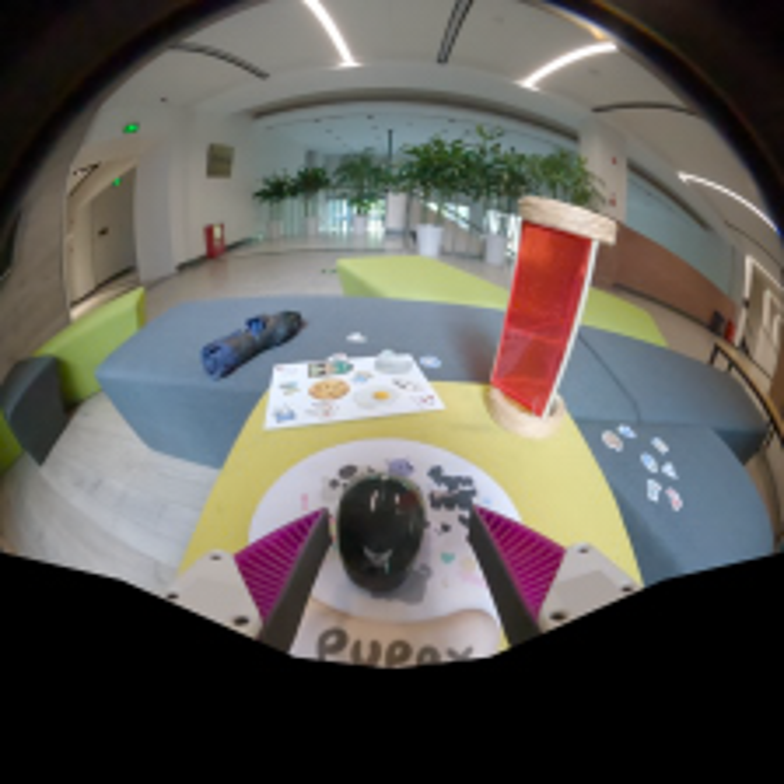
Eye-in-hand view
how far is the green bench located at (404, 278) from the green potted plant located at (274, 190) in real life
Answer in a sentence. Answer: The distance from the green potted plant located at (274, 190) to the green bench located at (404, 278) is 229.8 in.
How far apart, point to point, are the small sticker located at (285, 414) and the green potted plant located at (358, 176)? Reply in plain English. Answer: Straight-line distance, the small sticker located at (285, 414) to the green potted plant located at (358, 176): 241.6 in.
